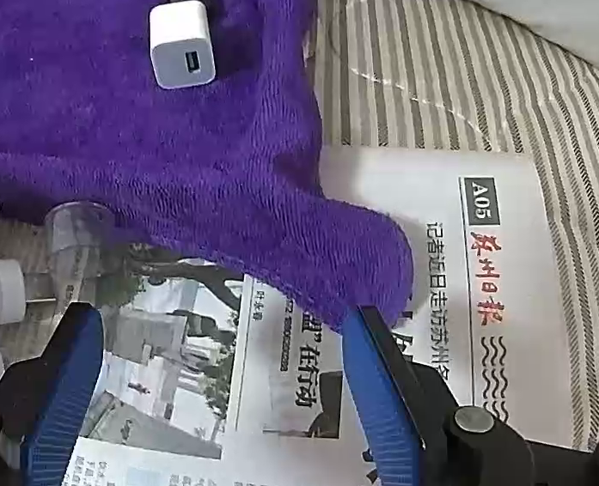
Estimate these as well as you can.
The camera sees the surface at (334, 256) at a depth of 16.1 cm.
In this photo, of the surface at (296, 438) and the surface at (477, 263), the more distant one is the surface at (477, 263).
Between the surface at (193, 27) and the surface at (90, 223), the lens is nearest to the surface at (90, 223).
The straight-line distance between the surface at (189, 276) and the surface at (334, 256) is 5.6 cm.
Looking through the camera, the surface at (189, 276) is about 18.6 cm away.
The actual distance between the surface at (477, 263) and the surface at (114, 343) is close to 13.2 cm.
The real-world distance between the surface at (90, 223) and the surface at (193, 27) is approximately 9.4 cm.
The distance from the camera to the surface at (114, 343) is 17.3 cm.
